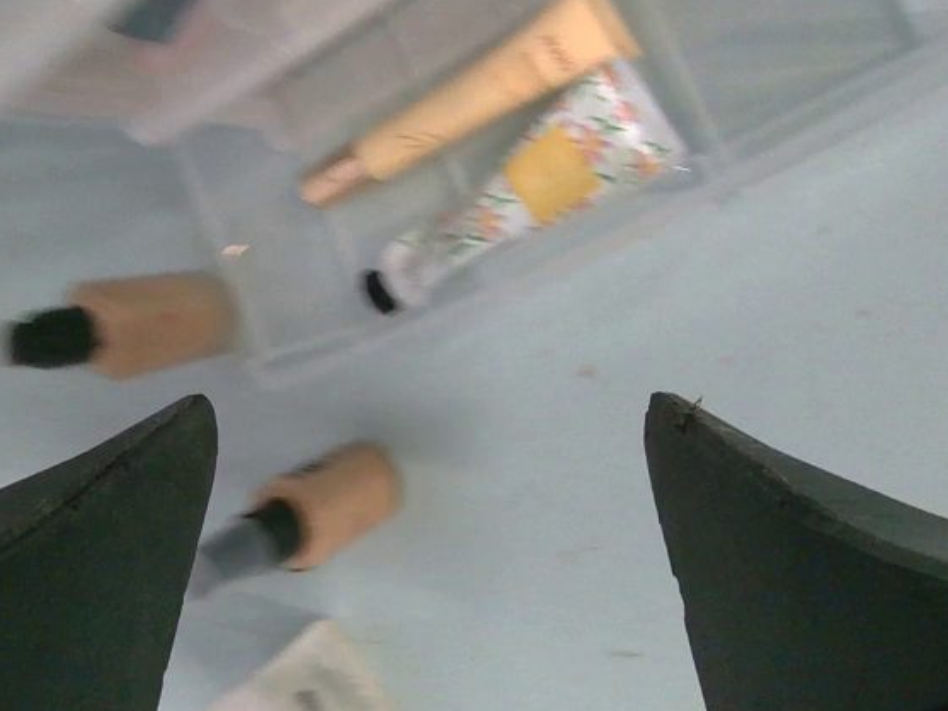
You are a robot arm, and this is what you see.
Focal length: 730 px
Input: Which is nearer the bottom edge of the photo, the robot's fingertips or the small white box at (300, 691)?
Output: The small white box at (300, 691) is closer to the bottom edge than the robot's fingertips.
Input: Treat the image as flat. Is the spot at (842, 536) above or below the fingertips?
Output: In the image, the spot at (842, 536) is below the fingertips.
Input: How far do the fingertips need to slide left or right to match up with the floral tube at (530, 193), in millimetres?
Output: Best guess: 32 mm to the right.
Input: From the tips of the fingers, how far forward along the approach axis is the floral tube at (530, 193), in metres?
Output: Approximately 0.100 m.
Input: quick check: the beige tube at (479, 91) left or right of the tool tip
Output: Right for the beige tube at (479, 91).
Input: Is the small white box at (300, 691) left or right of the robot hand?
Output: Left!
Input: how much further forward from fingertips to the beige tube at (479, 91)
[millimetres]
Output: That'd be 132 mm.
